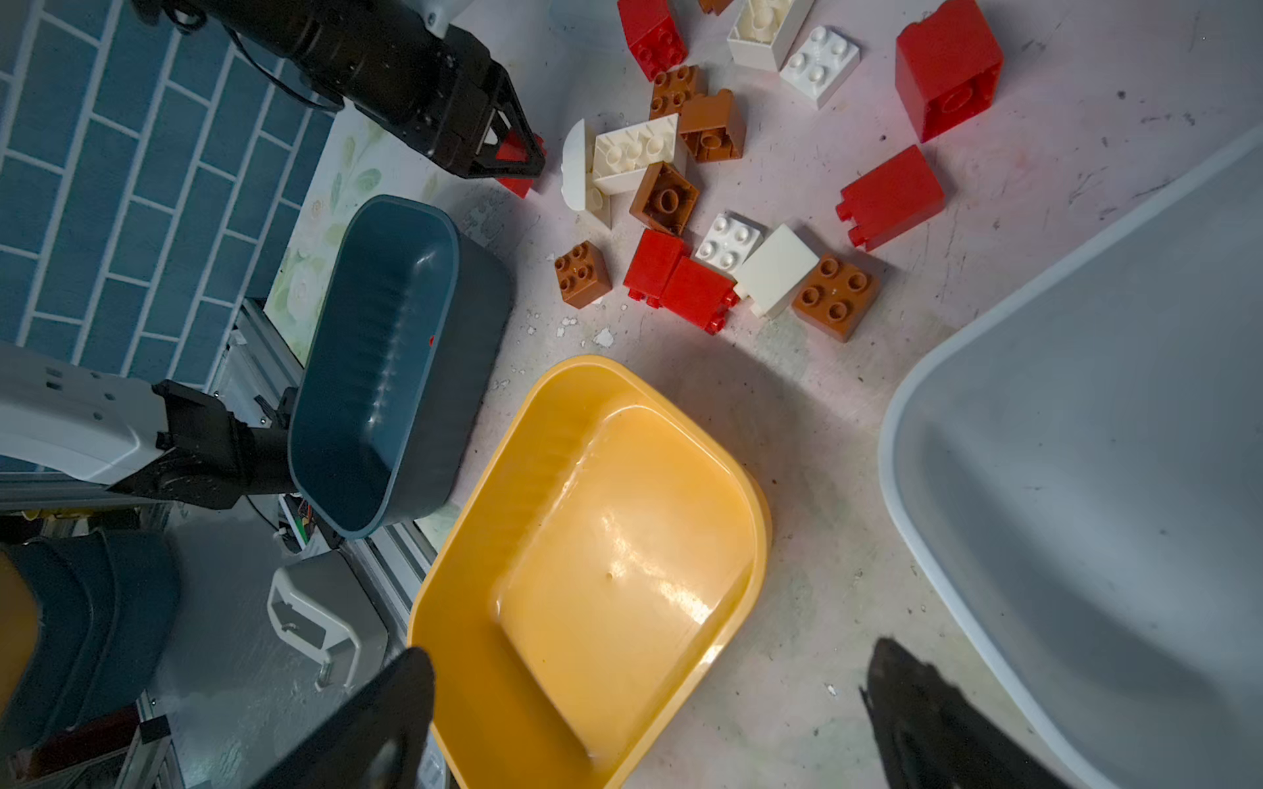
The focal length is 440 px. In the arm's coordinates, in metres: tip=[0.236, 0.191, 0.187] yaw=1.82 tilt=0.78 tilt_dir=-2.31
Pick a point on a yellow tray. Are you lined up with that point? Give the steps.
Yellow tray: at (589, 593)
Going straight down, the gripper lands at: (760, 574)
Offset right in the image ≈ -0.133 m
Offset up in the image ≈ -0.032 m
Image right, in the arm's axes = (cos(yaw), sin(yaw)) = (cos(1.82), sin(1.82)) = (-0.247, 0.969)
Image up, in the arm's axes = (-sin(yaw), cos(yaw)) = (-0.969, -0.247)
Move = offset right × image right + offset up × image up = -0.133 × (-0.247, 0.969) + (-0.032) × (-0.969, -0.247) = (0.064, -0.121) m
Goal = tip + move = (0.236, 0.191) + (0.064, -0.121) = (0.300, 0.070) m
Distance to move = √(0.064² + (-0.121)²) = 0.137 m
Lined up (within 0.02 m)? 0.137 ≥ 0.02, so no
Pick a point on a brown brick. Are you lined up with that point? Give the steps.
Brown brick: at (835, 297)
Going straight down, the gripper lands at: (760, 574)
Offset right in the image ≈ 0.035 m
Offset up in the image ≈ 0.125 m
Image right, in the arm's axes = (cos(yaw), sin(yaw)) = (cos(1.82), sin(1.82)) = (-0.247, 0.969)
Image up, in the arm's axes = (-sin(yaw), cos(yaw)) = (-0.969, -0.247)
Move = offset right × image right + offset up × image up = 0.035 × (-0.247, 0.969) + 0.125 × (-0.969, -0.247) = (-0.130, 0.003) m
Goal = tip + move = (0.236, 0.191) + (-0.130, 0.003) = (0.106, 0.194) m
Distance to move = √((-0.130)² + 0.003²) = 0.130 m
Lined up (within 0.02 m)? 0.130 ≥ 0.02, so no
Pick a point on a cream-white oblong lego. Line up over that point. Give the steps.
Cream-white oblong lego: at (822, 64)
Going straight down, the gripper lands at: (760, 574)
Offset right in the image ≈ 0.037 m
Offset up in the image ≈ 0.261 m
Image right, in the arm's axes = (cos(yaw), sin(yaw)) = (cos(1.82), sin(1.82)) = (-0.247, 0.969)
Image up, in the arm's axes = (-sin(yaw), cos(yaw)) = (-0.969, -0.247)
Move = offset right × image right + offset up × image up = 0.037 × (-0.247, 0.969) + 0.261 × (-0.969, -0.247) = (-0.262, -0.029) m
Goal = tip + move = (0.236, 0.191) + (-0.262, -0.029) = (-0.026, 0.162) m
Distance to move = √((-0.262)² + (-0.029)²) = 0.264 m
Lined up before the move (within 0.02 m)? 0.264 ≥ 0.02, so no
